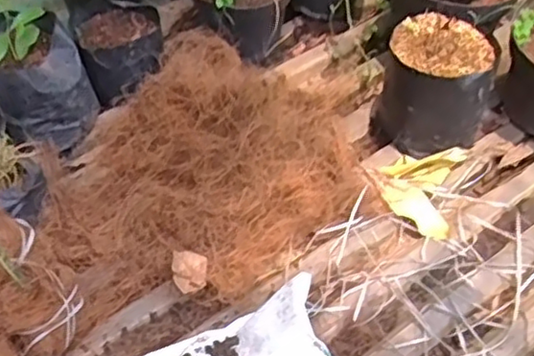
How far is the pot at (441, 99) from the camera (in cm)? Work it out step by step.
Edges: (448, 15), (417, 158)
Physical size ≈ 22.1 cm
Size in the image = √((448 - 417)² + (158 - 15)²) = 146 px
Focal length ≈ 650 px
Distance = focal length · physical size / size in the image = 650 · 22.1 / 146 = 98.4 cm
